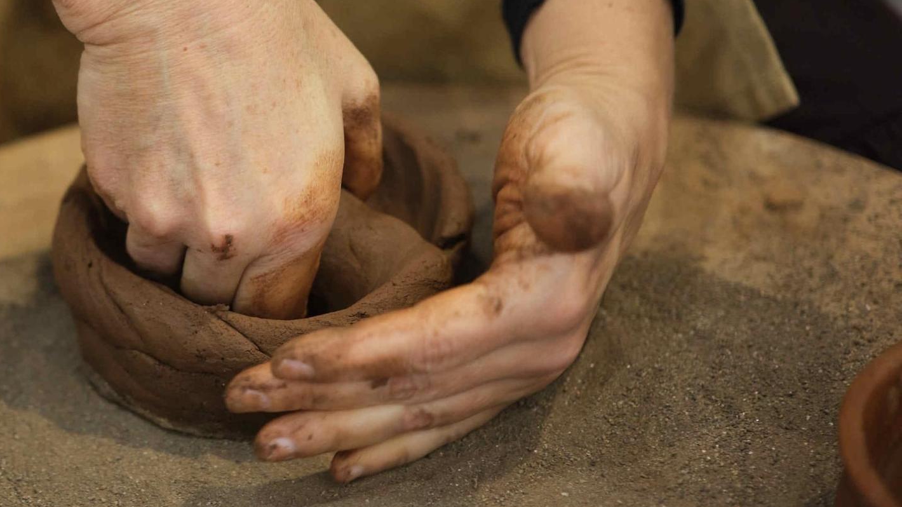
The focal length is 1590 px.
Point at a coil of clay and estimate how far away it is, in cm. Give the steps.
Pixel: (220, 339)
Opposite edges: (82, 351), (471, 213)
Span in pixels = sqrt((471 - 82)**2 + (351 - 213)**2) = 413 px
Real span ~ 13.0 cm
Distance from the camera = focal length * real span / span in pixels = 1590 * 13.0 / 413 = 50.0 cm
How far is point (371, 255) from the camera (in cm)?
51.1
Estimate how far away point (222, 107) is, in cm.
46.2
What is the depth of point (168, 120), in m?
0.467
